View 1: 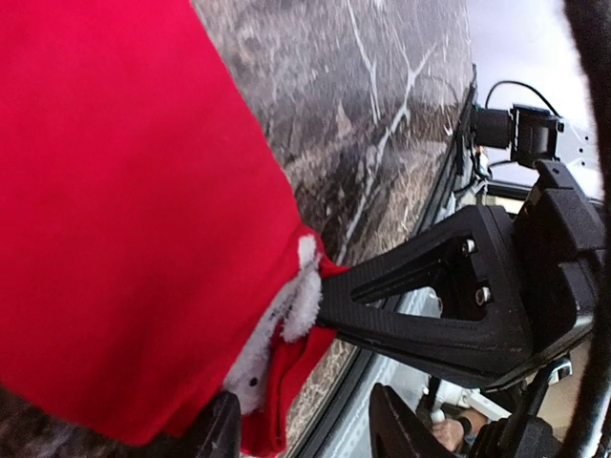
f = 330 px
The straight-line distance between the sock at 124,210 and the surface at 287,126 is 60 mm.
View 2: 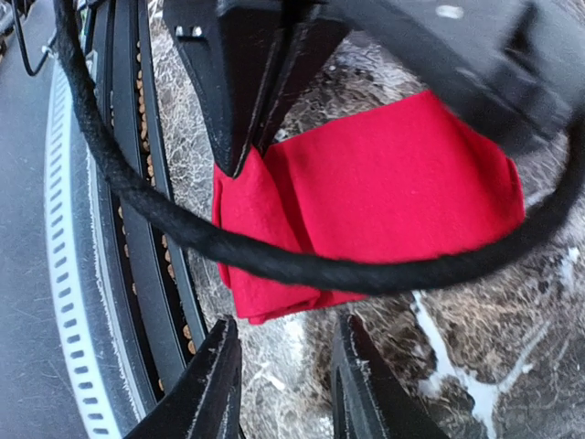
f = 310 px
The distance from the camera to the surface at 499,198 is 111 mm.
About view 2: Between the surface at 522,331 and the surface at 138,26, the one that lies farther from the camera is the surface at 138,26.
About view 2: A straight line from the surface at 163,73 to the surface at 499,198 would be 211 mm long.
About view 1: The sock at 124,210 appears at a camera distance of 57 mm.
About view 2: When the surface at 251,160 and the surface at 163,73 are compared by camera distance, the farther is the surface at 163,73.
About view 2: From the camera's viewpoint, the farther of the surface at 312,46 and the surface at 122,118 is the surface at 122,118.
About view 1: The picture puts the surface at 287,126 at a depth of 100 mm.
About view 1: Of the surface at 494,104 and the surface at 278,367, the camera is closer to the surface at 278,367.
